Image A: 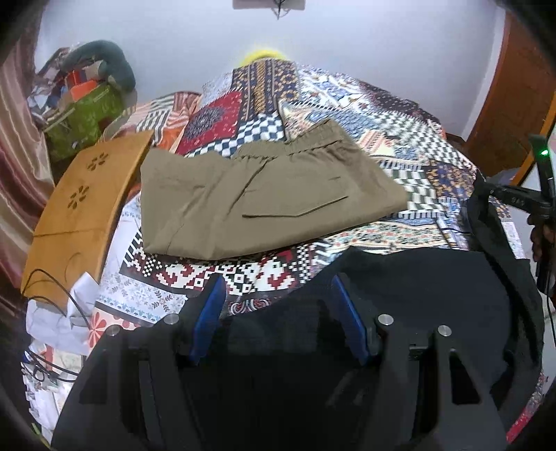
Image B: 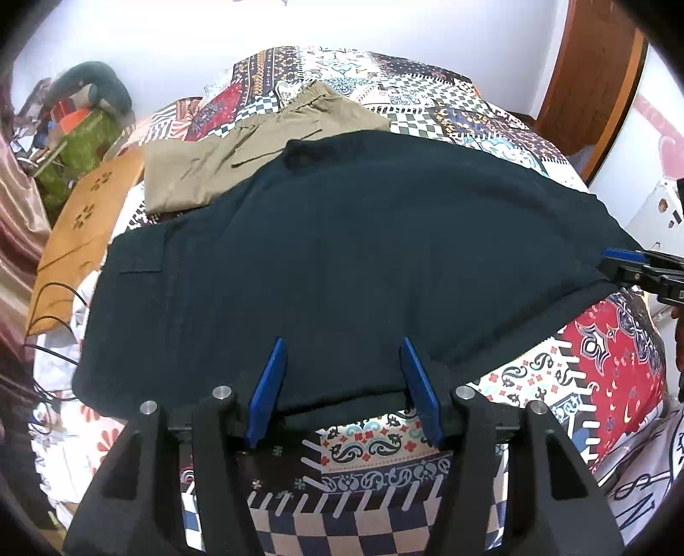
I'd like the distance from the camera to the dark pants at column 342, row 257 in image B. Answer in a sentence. Seen from the camera, the dark pants at column 342, row 257 in image B lies at a depth of 16.3 centimeters.
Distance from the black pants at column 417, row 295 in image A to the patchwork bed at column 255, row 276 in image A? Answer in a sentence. The patchwork bed at column 255, row 276 in image A and the black pants at column 417, row 295 in image A are 15.8 centimeters apart.
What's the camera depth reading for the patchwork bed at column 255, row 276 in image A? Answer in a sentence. The distance from the camera to the patchwork bed at column 255, row 276 in image A comes out to 21.7 centimeters.
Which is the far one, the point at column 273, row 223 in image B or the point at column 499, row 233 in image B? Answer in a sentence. In terms of distance to the camera, between the point at column 273, row 223 in image B and the point at column 499, row 233 in image B the larger belongs to the point at column 273, row 223 in image B.
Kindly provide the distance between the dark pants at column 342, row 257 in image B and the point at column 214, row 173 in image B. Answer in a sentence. The straight-line distance between the dark pants at column 342, row 257 in image B and the point at column 214, row 173 in image B is 22.0 centimeters.
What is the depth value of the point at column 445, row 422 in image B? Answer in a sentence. The distance from the camera to the point at column 445, row 422 in image B is 6.2 centimeters.
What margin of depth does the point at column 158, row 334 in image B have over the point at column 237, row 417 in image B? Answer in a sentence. The point at column 158, row 334 in image B sits deeper in the scene than the point at column 237, row 417 in image B, by 9.0 centimeters.
